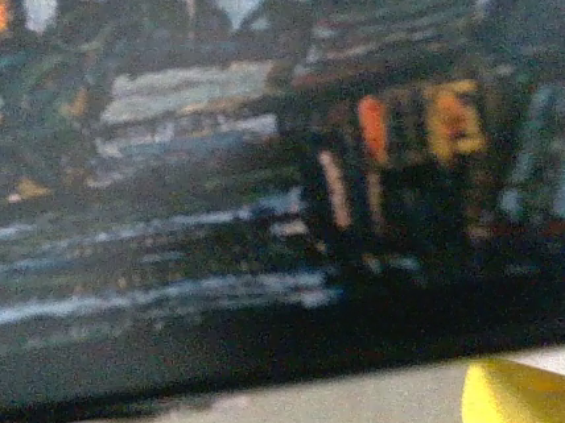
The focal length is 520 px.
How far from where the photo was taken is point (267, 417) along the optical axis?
115mm

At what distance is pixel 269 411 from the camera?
0.115 meters

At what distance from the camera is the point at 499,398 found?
81 millimetres

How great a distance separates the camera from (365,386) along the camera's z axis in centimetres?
11.4
